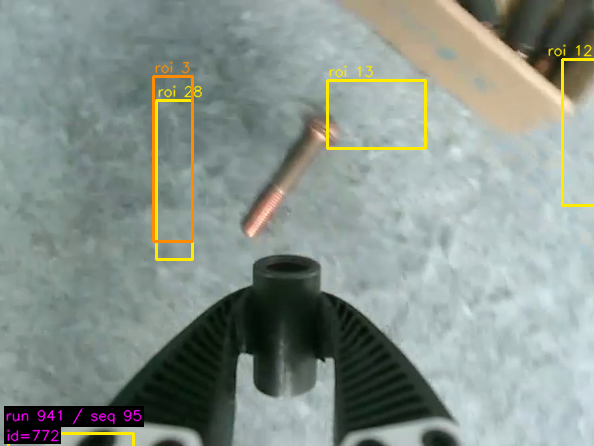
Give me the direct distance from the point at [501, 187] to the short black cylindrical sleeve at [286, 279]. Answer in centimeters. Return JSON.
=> {"answer_cm": 17.8}
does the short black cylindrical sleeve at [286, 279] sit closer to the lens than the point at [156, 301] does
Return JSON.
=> {"answer": true}
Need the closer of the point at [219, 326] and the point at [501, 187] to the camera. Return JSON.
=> {"answer": "point at [219, 326]"}
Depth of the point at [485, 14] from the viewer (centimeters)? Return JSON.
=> {"answer_cm": 22.3}
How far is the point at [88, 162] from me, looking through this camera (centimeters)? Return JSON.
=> {"answer_cm": 21.4}
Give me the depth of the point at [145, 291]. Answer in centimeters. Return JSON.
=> {"answer_cm": 21.4}
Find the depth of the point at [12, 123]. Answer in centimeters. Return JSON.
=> {"answer_cm": 21.1}
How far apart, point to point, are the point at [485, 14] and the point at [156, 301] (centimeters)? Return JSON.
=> {"answer_cm": 22.9}
